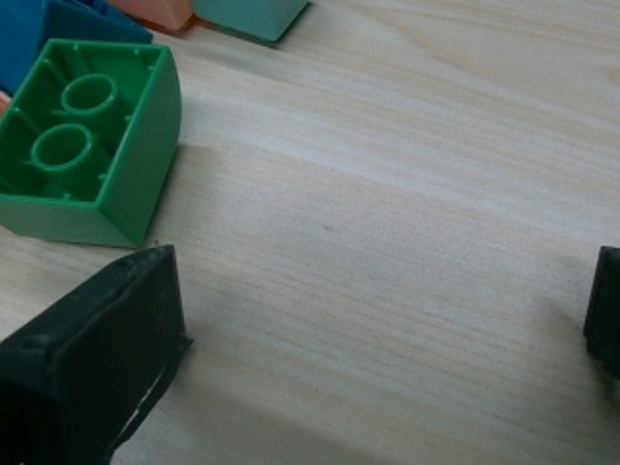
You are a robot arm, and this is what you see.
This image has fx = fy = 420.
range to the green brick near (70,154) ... 106 mm
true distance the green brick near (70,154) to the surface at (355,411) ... 90 mm
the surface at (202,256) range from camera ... 110 mm
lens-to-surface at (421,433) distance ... 86 mm
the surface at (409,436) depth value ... 86 mm
